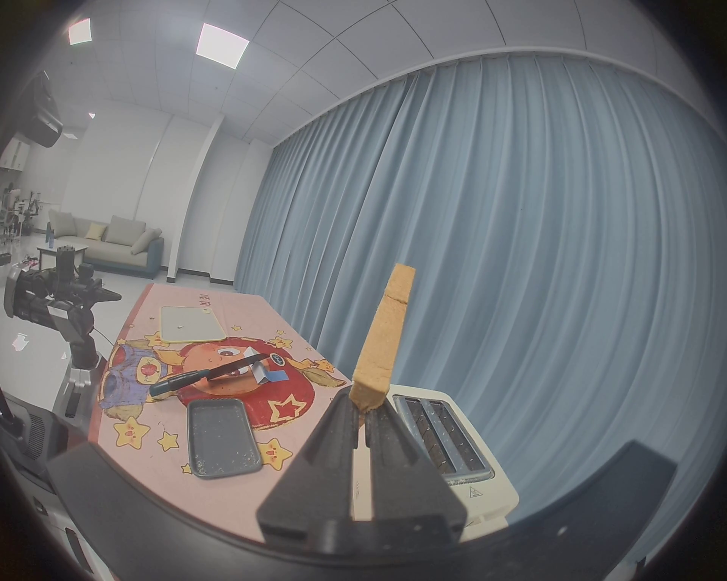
Q1. i need the depth for the spot at [484, 215]
A1. 78.1 centimeters from the camera.

Q2. Determine the distance from the spot at [456, 429] to the spot at [314, 151].
A2. I'd say 261.8 centimeters.

Q3. I need to know which of the spot at [314, 151] and the spot at [450, 432] is farther from the camera.
A3. The spot at [314, 151] is the farther one.

Q4. Say the depth of the spot at [433, 133].
A4. 99.2 centimeters, roughly.

Q5. Work out how far the spot at [456, 429] is from the camera's viewpoint.
A5. The camera is 21.5 centimeters from the spot at [456, 429].

Q6. depth from camera for the spot at [526, 261]
A6. Estimated at 63.3 centimeters.

Q7. The spot at [450, 432] is how far from the spot at [459, 415]?
A7. 5.6 centimeters or so.

Q8. Estimate how far from the lens the spot at [459, 415] is.
A8. About 25.0 centimeters.

